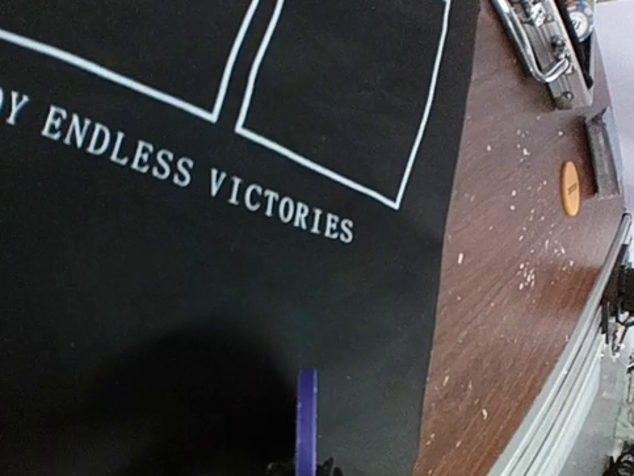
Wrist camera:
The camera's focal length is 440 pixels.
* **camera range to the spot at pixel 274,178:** 12 cm
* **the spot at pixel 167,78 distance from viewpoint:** 10 cm
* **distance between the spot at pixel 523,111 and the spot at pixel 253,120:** 24 cm
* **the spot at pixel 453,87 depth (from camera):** 17 cm
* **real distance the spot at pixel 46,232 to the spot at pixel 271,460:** 9 cm
